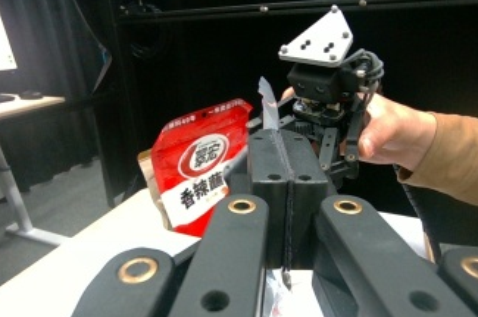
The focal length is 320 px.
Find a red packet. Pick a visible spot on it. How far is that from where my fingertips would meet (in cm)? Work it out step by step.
Where the fingertips would meet: pixel (268, 158), depth ≈ 10.8 cm
Red packet: pixel (199, 146), depth ≈ 43.2 cm
Ahead = object depth - fingertip depth = 43.2 - 10.8 = 32.4 cm
Right of the fingertips ≈ -7.9 cm
Down from the fingertips ≈ -3.1 cm
Distance = sqrt(ahead^2 + right^2 + down^2) = sqrt(32.4^2 + (-7.9)^2 + (-3.1)^2) = 33.5 cm
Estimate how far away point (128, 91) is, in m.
1.371
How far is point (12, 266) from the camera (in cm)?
149.5
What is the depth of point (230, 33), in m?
1.128
